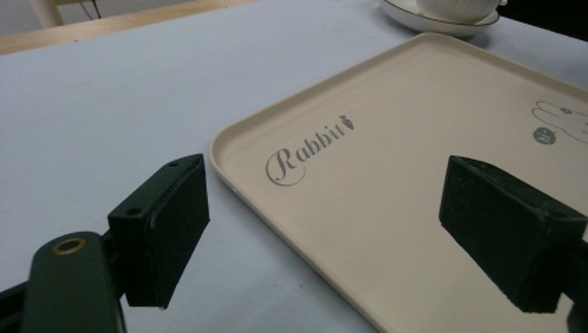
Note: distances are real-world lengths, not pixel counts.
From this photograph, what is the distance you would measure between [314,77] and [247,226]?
199mm

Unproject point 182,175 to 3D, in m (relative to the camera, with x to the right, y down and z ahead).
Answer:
(-0.032, 0.003, 0.087)

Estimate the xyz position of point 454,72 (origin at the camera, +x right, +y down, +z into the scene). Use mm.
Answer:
(194, -112, 358)

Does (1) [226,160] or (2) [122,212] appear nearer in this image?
(2) [122,212]

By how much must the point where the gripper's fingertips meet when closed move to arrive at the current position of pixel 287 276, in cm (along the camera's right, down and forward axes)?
(-1.3, 5.6, 5.8)

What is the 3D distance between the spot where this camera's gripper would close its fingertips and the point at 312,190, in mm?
101

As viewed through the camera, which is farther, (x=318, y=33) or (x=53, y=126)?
(x=318, y=33)

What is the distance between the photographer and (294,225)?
7.56 inches

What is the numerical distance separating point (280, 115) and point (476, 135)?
0.182 meters

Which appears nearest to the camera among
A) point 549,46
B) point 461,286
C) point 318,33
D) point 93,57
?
point 461,286

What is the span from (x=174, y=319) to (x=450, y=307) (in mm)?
147

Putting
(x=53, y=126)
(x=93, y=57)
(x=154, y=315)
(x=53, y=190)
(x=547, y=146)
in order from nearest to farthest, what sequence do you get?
(x=154, y=315), (x=53, y=190), (x=53, y=126), (x=547, y=146), (x=93, y=57)

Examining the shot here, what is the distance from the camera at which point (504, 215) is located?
0.253 feet

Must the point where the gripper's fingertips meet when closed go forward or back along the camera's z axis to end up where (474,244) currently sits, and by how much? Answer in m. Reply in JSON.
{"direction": "back", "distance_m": 0.024}

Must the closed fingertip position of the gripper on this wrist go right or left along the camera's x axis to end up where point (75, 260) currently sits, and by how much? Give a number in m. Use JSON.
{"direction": "left", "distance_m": 0.056}

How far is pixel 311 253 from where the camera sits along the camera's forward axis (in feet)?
0.560

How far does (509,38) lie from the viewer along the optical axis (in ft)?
1.500

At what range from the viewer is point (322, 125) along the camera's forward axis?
26.5cm

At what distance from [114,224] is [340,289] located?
0.124 m

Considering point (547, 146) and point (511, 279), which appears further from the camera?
point (547, 146)

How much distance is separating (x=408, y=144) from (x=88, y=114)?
275mm

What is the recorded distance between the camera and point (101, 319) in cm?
4.7

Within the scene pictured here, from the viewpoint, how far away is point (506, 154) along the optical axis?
26.0 centimetres

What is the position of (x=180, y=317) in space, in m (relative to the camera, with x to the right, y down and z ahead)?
(-0.057, 0.077, 0.152)

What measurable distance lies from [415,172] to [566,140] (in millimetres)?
172

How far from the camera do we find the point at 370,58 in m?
0.340

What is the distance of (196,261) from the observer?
6.80 inches
